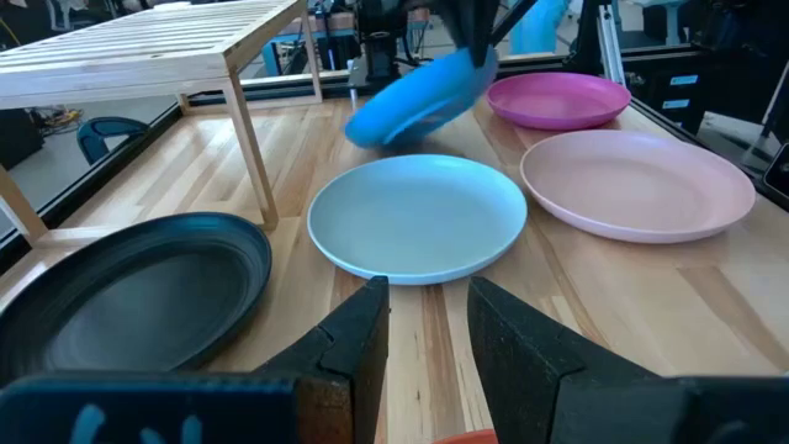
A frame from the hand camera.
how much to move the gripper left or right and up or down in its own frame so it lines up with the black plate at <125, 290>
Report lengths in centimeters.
The in-plane displacement from the gripper axis to the black plate at <125, 290> amounts to 24.1 cm to the left and 11.0 cm down.

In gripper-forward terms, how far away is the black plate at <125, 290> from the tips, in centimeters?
Around 19.7 cm to go.

